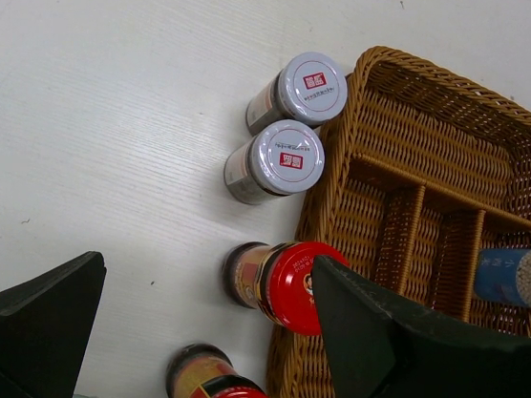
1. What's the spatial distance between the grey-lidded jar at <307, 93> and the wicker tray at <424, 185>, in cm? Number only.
17.0
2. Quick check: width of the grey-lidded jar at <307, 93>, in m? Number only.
0.049
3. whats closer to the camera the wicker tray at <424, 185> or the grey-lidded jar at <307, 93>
grey-lidded jar
